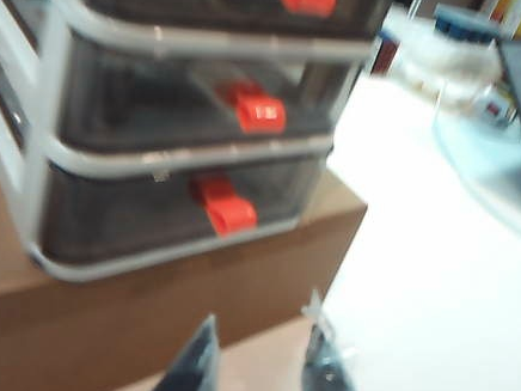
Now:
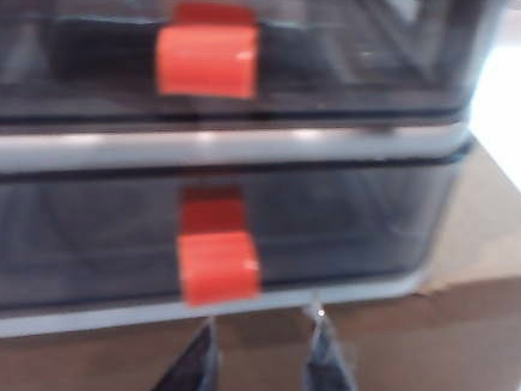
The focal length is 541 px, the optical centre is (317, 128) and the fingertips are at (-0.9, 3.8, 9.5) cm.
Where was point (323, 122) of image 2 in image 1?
[281, 138]
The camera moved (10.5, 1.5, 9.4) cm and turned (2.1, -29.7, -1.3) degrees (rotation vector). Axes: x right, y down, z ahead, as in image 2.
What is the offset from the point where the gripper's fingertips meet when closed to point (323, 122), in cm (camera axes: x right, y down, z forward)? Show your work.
Match in image 1: (281, 138)
Lens distortion: small
Corrected for the turn = (281, 138) rotated by (-2.1, 29.7, 1.3) degrees = (579, 163)
Parallax in x = 579 - 323 = 256 px
Pixels from centre = 579 - 317 = 262 px
Depth = (focal length · move right - pixels from centre · move ahead) / parallax = (541 · 10.5 - 262 · 9.4) / 256 = (5680.5 - 2462.8) / 256 = 3217.7 / 256 = 12.6 cm
Right of the camera = (x - centre x) · depth / focal length = (323 - 317) · 12.6 / 541 = 0.1 cm
Down from the camera = (y - centre y) · depth / focal length = (122 - 128) · 12.6 / 541 = -0.1 cm
From the fingertips = (right, down, depth) - fingertips = (0.1, -0.1, 12.6) - (-0.9, 3.8, 9.5) = (1.0, -3.9, 3.1) cm
Would closing now pinch that exact spot? no
